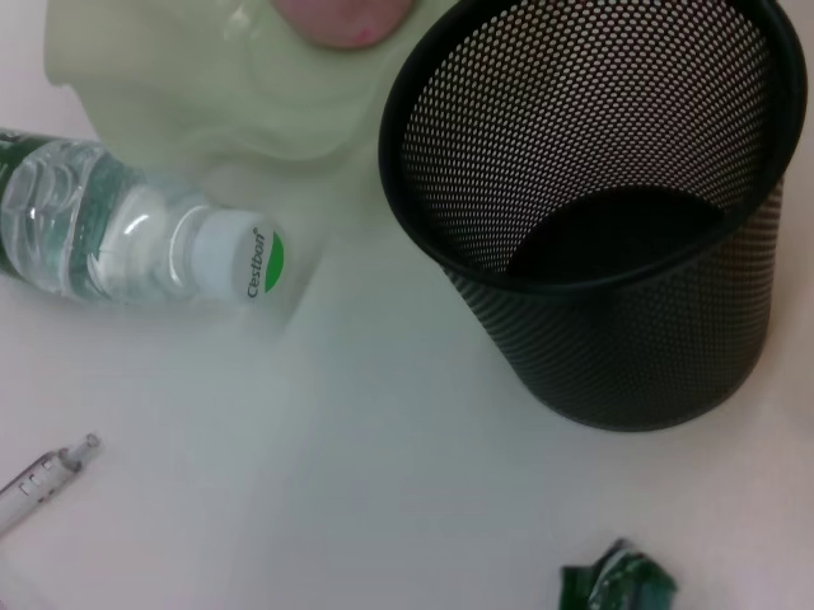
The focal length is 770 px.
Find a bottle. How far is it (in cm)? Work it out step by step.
Pixel: (94, 229)
Opposite edges: (130, 303), (146, 174)
Size in pixels = sqrt((146 - 130)**2 + (303 - 174)**2) = 130 px
True size ~ 4.7 cm
Distance = focal length * true size / size in pixels = 770 * 4.7 / 130 = 27.8 cm
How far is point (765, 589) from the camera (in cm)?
20.0
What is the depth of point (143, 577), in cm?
26.4
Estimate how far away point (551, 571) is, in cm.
21.9
